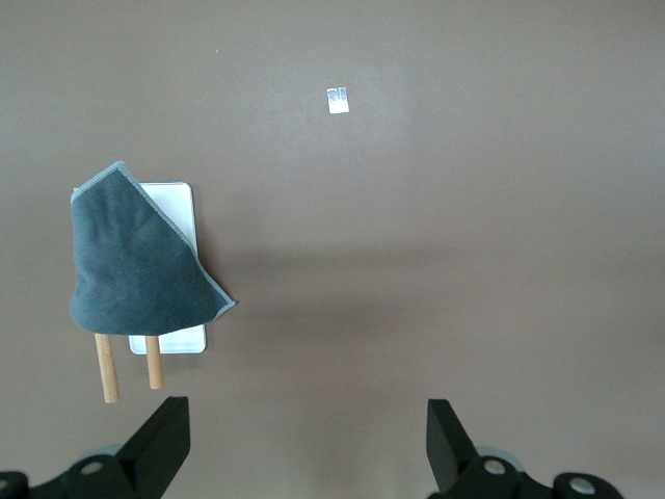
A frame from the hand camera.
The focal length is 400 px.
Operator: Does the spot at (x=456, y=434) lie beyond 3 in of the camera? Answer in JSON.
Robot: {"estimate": true}
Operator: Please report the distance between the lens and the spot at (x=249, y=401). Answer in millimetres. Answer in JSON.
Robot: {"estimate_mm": 608}
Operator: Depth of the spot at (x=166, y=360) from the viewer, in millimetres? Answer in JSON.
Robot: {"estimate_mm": 593}
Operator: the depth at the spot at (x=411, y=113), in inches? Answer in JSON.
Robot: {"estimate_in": 20.7}
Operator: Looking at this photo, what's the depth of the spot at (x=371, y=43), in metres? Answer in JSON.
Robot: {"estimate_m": 0.507}
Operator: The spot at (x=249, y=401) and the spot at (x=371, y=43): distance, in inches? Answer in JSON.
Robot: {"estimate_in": 20.9}
